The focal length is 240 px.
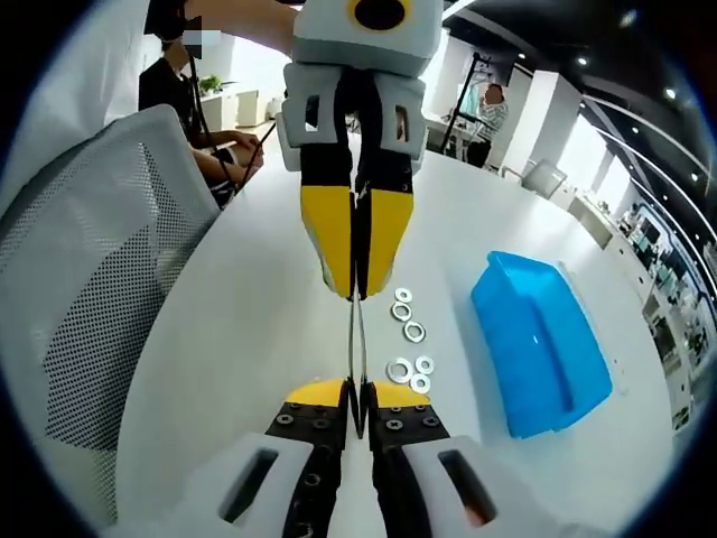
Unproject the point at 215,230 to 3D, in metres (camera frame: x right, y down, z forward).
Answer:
(-0.156, -0.048, 0.219)

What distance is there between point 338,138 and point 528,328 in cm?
17.4

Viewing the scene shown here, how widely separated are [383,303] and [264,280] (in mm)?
102

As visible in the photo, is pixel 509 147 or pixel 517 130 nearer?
pixel 517 130

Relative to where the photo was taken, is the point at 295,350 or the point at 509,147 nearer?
the point at 295,350

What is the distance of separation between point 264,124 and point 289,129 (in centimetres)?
441.4

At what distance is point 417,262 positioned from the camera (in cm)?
24.4

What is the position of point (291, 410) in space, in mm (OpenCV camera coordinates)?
(-25, 50, 73)

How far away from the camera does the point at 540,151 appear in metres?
2.734

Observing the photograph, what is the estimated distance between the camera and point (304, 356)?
15.1cm

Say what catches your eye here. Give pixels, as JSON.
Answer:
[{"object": "blue container", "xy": [542, 336]}, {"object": "tweezers", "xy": [356, 336]}, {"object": "mesh office chair", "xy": [95, 280]}]

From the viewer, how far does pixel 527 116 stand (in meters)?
2.612

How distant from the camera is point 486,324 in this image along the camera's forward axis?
0.191 m

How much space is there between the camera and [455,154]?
6.507ft

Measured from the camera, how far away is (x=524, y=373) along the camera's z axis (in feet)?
0.436

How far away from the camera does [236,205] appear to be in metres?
0.256

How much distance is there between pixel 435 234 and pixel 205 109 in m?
3.460

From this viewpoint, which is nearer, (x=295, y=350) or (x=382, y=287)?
(x=382, y=287)
